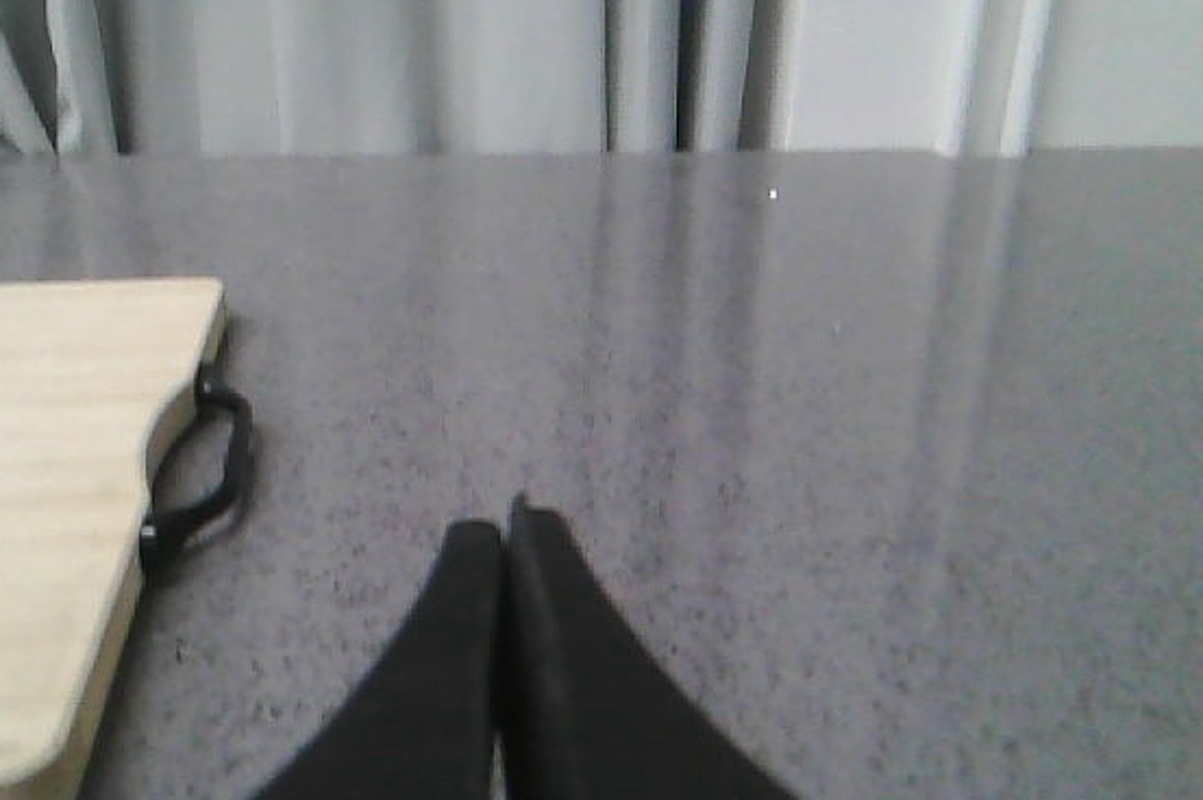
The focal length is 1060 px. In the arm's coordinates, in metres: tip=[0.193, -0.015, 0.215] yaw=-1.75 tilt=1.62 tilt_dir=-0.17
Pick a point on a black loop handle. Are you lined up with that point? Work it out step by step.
Black loop handle: at (201, 470)
Spot straight below the gripper: below the image
Error right in the image ≈ -0.102 m
Error up in the image ≈ 0.206 m
Image right, in the arm's axes = (cos(yaw), sin(yaw)) = (cos(-1.75), sin(-1.75)) = (-0.178, -0.984)
Image up, in the arm's axes = (-sin(yaw), cos(yaw)) = (0.984, -0.178)
Move = error right × image right + error up × image up = -0.102 × (-0.178, -0.984) + 0.206 × (0.984, -0.178) = (0.221, 0.064) m
Target = tip + move = (0.193, -0.015) + (0.221, 0.064) = (0.414, 0.049) m
Length of the move = √(0.221² + 0.064²) = 0.230 m
Lined up (within 0.02 m)? 0.230 ≥ 0.02, so no
